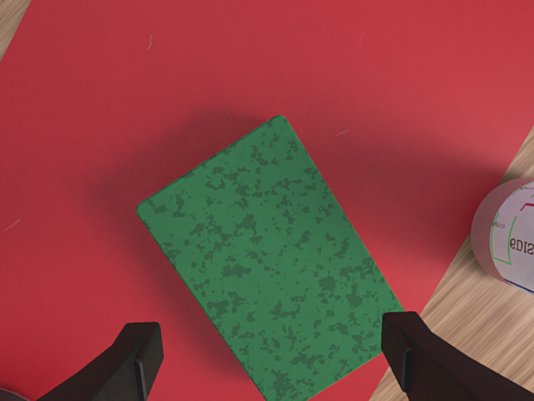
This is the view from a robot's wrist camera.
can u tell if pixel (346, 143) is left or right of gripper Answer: right
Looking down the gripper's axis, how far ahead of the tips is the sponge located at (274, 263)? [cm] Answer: approximately 5.6 centimeters
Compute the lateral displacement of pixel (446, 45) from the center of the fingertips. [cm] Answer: 8.6 centimeters right
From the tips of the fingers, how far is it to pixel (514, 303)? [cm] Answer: approximately 15.8 centimeters
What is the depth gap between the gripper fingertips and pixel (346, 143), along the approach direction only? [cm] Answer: approximately 8.9 centimeters
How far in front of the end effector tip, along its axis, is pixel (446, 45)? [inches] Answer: approximately 3.8 inches
